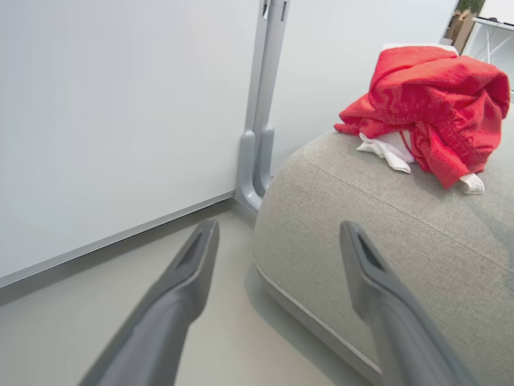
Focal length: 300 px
Input: Could you check which is nearer to the camera, the grey post at pixel (261, 124) or the seat at pixel (492, 298)?
Output: the seat
Input: depth of the clothing at pixel (430, 105)
(Unit: inches)
Output: 13.7 in
Input: Width of the clothing at pixel (430, 105) please. (Unit: inches)
Output: 6.5 in
